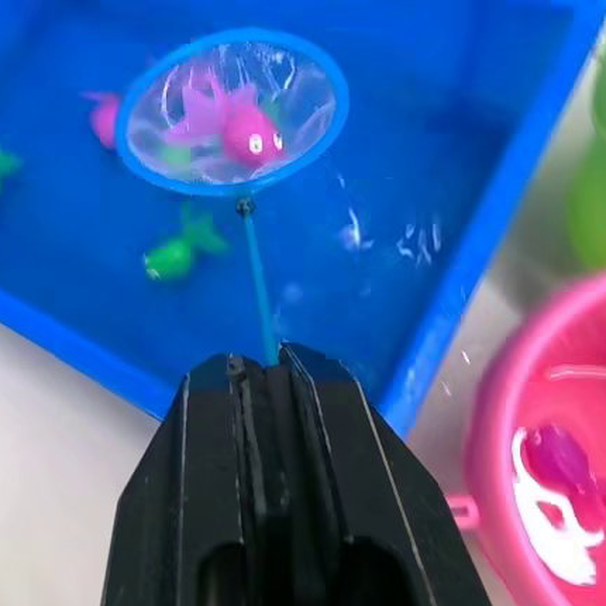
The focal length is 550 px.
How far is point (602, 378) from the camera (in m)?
0.206
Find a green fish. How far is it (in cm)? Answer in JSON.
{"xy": [168, 262], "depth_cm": 23.6}
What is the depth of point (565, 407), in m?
0.205
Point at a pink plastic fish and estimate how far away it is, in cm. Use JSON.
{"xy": [230, 117], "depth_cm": 18.8}
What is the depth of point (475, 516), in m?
0.148
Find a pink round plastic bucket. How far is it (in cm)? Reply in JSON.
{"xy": [594, 368], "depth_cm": 20.3}
